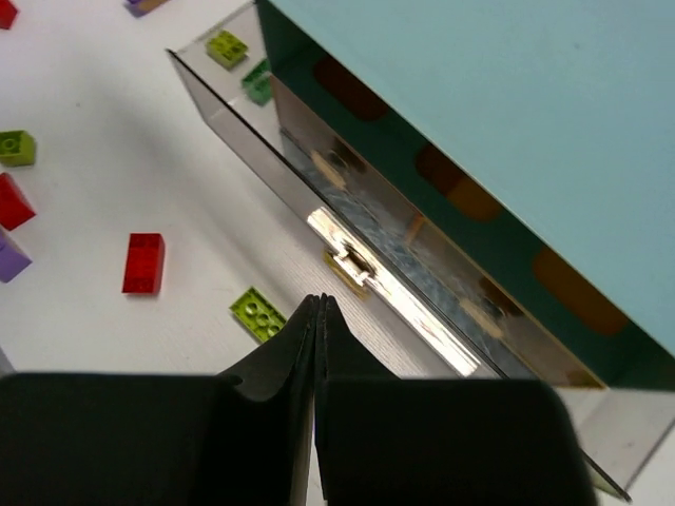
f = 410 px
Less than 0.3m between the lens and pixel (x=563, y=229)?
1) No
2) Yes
2) Yes
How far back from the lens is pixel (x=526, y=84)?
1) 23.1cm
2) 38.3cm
1) 23.1cm
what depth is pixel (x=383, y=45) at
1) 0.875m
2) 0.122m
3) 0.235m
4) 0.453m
3) 0.235m
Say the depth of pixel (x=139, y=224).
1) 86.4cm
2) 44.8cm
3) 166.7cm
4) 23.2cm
2) 44.8cm
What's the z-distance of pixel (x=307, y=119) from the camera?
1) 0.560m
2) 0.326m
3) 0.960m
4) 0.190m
2) 0.326m
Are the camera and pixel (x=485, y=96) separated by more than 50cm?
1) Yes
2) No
2) No
